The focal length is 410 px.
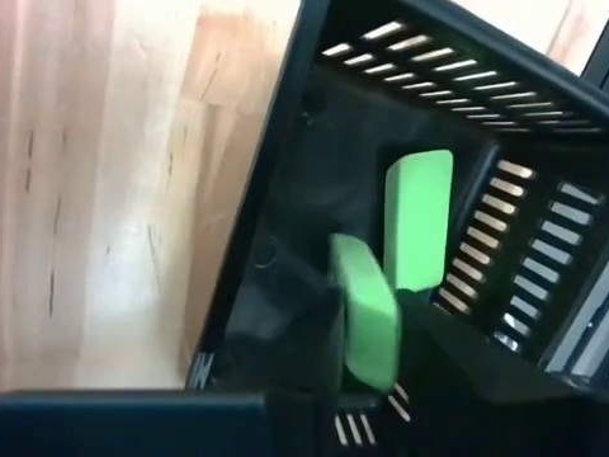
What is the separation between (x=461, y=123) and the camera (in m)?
0.14

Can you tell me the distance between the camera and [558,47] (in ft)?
0.48

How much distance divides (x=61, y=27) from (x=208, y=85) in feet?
0.12

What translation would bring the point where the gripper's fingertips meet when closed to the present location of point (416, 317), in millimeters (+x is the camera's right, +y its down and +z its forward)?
(6, -1, -24)

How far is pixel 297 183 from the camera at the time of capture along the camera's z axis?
135 mm

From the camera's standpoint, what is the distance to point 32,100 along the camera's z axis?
0.11 m

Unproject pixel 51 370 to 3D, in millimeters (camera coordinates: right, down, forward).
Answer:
(-83, 47, 139)

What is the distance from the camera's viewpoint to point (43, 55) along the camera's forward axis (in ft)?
0.34

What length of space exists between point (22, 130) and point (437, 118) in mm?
122

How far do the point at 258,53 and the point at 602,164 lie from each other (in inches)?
4.22

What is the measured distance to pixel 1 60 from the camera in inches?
4.06

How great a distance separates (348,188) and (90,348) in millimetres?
101

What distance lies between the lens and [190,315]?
0.480ft

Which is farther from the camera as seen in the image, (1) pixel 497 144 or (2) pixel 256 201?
(1) pixel 497 144

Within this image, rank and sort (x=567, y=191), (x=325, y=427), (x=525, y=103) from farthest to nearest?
(x=567, y=191) > (x=525, y=103) > (x=325, y=427)

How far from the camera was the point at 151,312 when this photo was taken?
14.1cm

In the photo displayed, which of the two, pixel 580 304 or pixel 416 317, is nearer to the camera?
pixel 416 317

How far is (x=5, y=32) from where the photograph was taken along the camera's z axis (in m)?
0.10

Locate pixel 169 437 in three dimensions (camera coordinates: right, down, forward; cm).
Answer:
(-1.2, 1.9, 3.7)

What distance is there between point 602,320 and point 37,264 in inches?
82.15

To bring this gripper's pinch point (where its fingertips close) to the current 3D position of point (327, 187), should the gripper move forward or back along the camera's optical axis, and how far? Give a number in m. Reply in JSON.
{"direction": "forward", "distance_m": 0.030}

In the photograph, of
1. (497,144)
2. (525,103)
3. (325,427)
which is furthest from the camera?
(497,144)

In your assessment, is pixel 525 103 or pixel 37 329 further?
pixel 37 329

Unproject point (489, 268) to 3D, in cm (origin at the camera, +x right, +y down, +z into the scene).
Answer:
(6.8, 1.5, 14.7)

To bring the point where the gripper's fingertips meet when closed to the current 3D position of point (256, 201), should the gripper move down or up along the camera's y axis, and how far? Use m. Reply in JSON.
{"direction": "up", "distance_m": 0.025}

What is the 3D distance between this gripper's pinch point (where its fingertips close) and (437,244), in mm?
50

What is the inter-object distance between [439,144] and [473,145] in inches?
0.56
